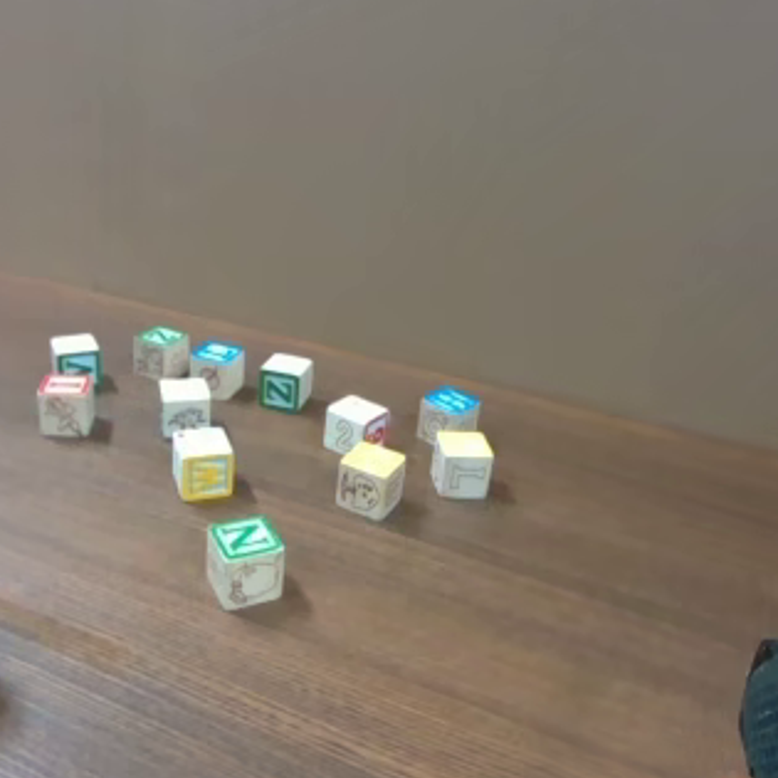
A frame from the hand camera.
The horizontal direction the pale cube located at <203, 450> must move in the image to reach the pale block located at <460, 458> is right.
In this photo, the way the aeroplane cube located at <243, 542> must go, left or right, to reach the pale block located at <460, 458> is right.
